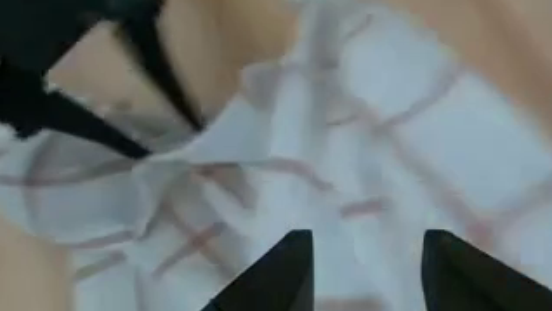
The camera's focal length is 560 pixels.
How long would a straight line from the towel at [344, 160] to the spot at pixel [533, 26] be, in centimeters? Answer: 10.8
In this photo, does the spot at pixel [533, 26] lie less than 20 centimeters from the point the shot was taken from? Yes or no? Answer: No
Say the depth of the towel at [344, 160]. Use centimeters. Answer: 26.7
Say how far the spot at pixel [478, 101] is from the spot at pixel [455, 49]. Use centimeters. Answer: 3.2
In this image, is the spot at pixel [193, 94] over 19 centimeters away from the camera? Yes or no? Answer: Yes
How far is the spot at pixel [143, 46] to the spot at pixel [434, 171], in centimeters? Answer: 14.7
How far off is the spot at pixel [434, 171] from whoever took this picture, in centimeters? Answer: 24.5
